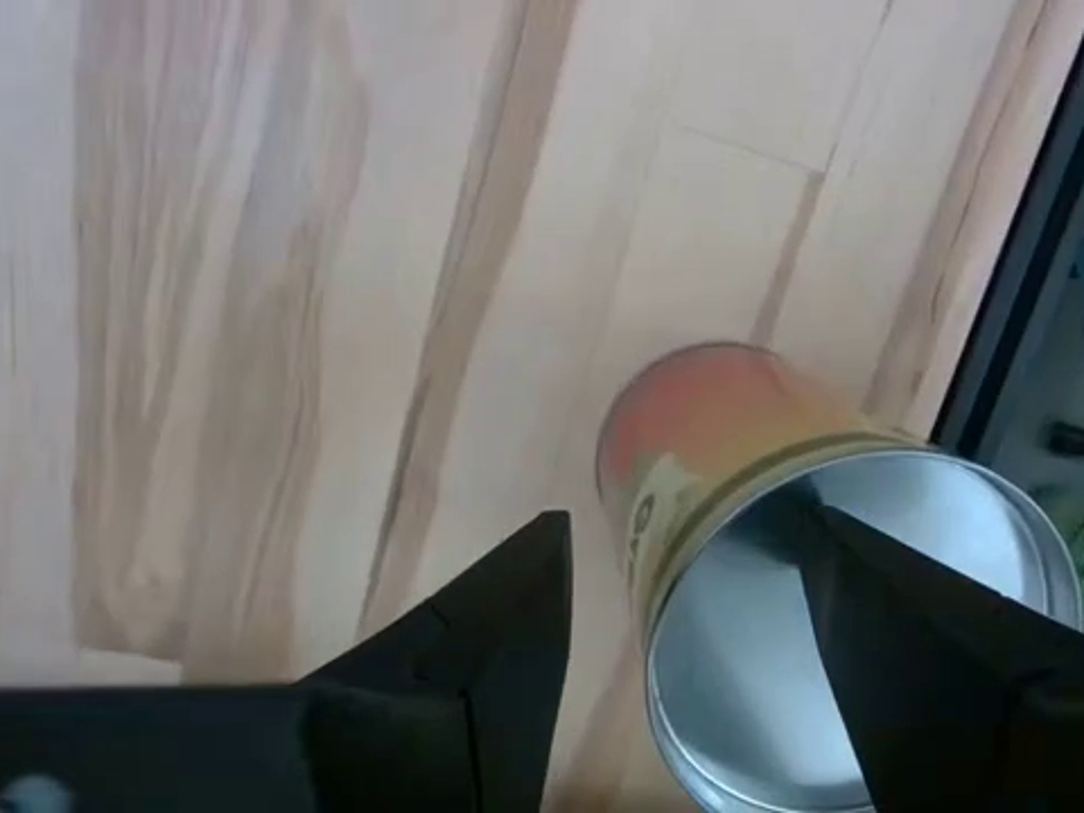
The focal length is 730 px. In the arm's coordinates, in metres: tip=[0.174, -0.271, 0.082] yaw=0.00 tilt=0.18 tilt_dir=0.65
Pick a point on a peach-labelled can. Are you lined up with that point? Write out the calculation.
Peach-labelled can: pixel (714, 452)
Going straight down, the gripper lands at: (686, 541)
Error right in the picture ~ 0.007 m
Error up in the picture ~ 0.010 m
Picture right, in the arm's axes = (cos(yaw), sin(yaw)) = (cos(0.00), sin(0.00)) = (1.000, 0.000)
Picture up, in the arm's axes = (-sin(yaw), cos(yaw)) = (0.000, 1.000)
Move = error right * picture right + error up * picture up = 0.007 * (1.000, 0.000) + 0.010 * (0.000, 1.000) = (0.007, 0.010) m
Target = tip + move = (0.174, -0.271) + (0.007, 0.010) = (0.181, -0.261) m
Length of the move = sqrt(0.007**2 + 0.010**2) = 0.012 m
Lined up (within 0.02 m)? 0.012 < 0.02, so yes
